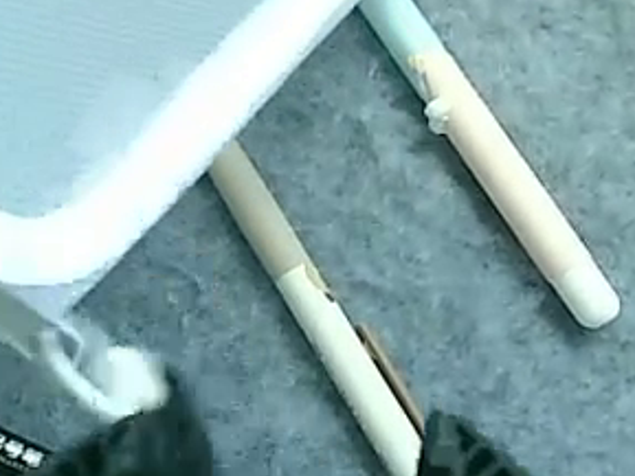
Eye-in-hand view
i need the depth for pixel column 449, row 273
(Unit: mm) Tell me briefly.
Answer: About 253 millimeters from the camera.
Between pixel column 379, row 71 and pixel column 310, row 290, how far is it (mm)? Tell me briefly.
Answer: That's roughly 65 millimeters.
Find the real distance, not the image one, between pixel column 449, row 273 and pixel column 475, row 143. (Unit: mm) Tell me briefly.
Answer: Somewhere around 33 millimeters.
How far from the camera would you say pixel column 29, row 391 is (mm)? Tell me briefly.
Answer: I'd estimate 235 millimeters.
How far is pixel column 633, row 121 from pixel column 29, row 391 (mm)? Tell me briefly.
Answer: Looks like 170 millimeters.
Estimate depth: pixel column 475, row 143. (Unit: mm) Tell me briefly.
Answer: The camera is 252 millimeters from pixel column 475, row 143.
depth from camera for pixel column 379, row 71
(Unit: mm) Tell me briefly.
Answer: Roughly 265 millimeters.
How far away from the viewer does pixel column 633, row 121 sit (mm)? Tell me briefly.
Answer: 268 millimeters from the camera.
